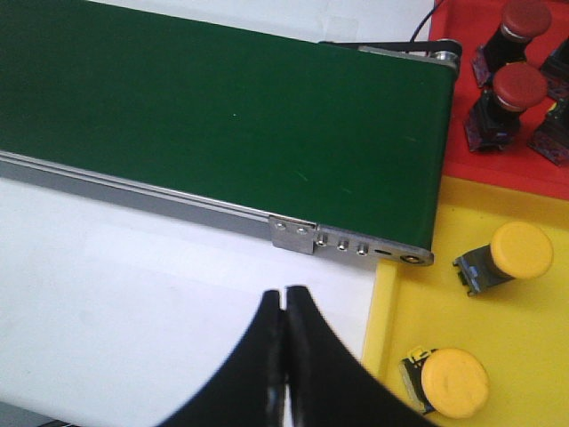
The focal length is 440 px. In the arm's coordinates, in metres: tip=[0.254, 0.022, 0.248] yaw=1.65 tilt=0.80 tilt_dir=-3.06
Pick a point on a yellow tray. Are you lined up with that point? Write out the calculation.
Yellow tray: at (498, 348)
Spot straight below the gripper: (295, 378)
Offset right in the image: about 0.152 m
Offset up in the image: about 0.018 m
Image right, in the arm's axes = (cos(yaw), sin(yaw)) = (cos(1.65), sin(1.65)) = (-0.079, 0.997)
Image up, in the arm's axes = (-sin(yaw), cos(yaw)) = (-0.997, -0.079)
Move = offset right * image right + offset up * image up = 0.152 * (-0.079, 0.997) + 0.018 * (-0.997, -0.079) = (-0.030, 0.150) m
Target = tip + move = (0.254, 0.022) + (-0.030, 0.150) = (0.224, 0.172) m
Length of the move = sqrt((-0.030)^2 + 0.150^2) = 0.153 m
Lined up (within 0.02 m)? 0.153 >= 0.02, so no
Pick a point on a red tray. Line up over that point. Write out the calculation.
Red tray: at (462, 147)
Spot straight below the gripper: (295, 378)
Offset right in the image: about 0.153 m
Offset up in the image: about 0.186 m
Image right, in the arm's axes = (cos(yaw), sin(yaw)) = (cos(1.65), sin(1.65)) = (-0.079, 0.997)
Image up, in the arm's axes = (-sin(yaw), cos(yaw)) = (-0.997, -0.079)
Move = offset right * image right + offset up * image up = 0.153 * (-0.079, 0.997) + 0.186 * (-0.997, -0.079) = (-0.198, 0.138) m
Target = tip + move = (0.254, 0.022) + (-0.198, 0.138) = (0.056, 0.160) m
Length of the move = sqrt((-0.198)^2 + 0.138^2) = 0.241 m
Lined up already (within 0.02 m)? 0.241 >= 0.02, so no
